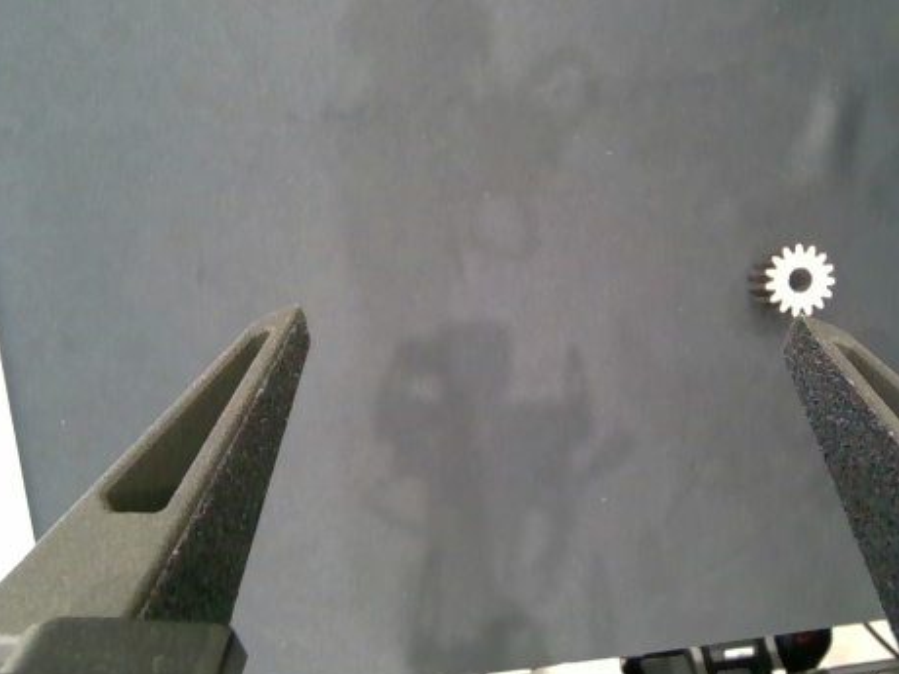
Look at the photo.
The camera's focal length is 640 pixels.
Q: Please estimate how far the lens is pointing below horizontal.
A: Around 87 deg.
